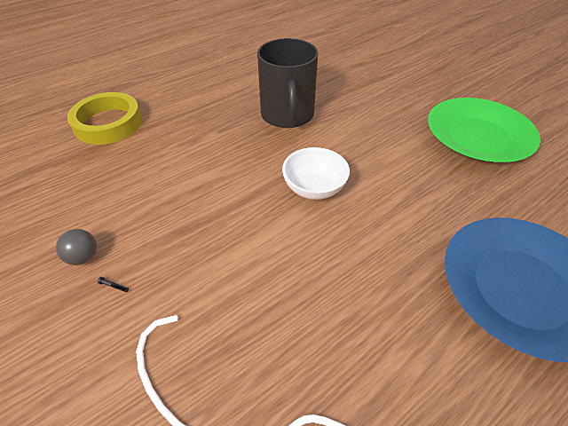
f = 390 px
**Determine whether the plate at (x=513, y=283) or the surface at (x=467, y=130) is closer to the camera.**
The plate at (x=513, y=283).

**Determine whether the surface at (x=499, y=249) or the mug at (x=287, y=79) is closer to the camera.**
The surface at (x=499, y=249).

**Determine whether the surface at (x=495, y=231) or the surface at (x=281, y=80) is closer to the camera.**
The surface at (x=495, y=231).

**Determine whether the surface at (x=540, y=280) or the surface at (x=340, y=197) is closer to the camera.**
The surface at (x=540, y=280).

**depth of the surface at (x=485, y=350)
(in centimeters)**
Roughly 36.2 centimetres.

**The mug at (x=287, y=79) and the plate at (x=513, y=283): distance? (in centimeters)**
About 36.8 centimetres apart.

